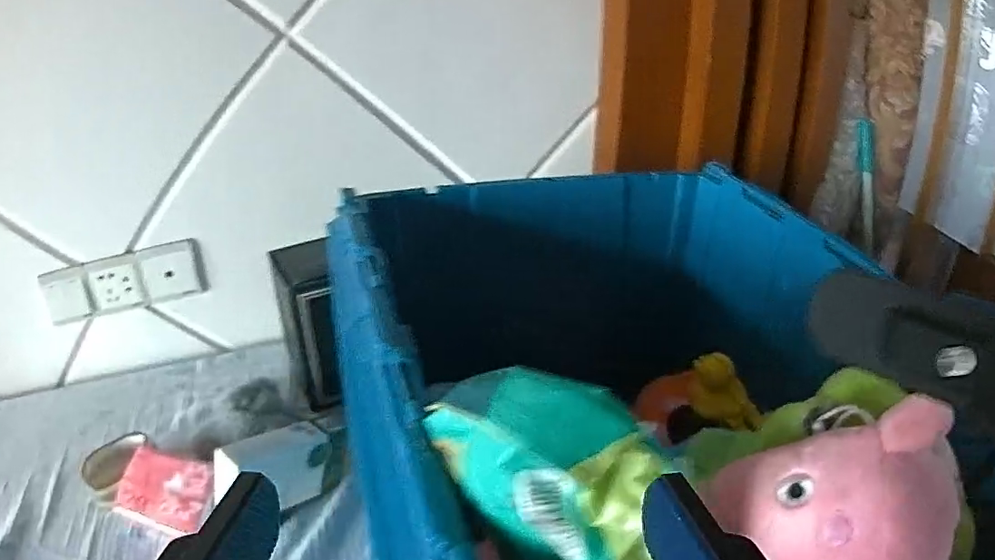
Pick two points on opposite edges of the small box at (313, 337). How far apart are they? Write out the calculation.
True size ≈ 19.4 cm
Endpoints: (296, 244), (327, 407)
Size in pixels = √((327 − 296)² + (407 − 244)²) = 166 px
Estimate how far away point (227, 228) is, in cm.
68.6
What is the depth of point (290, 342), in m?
0.64
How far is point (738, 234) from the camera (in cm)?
49.5
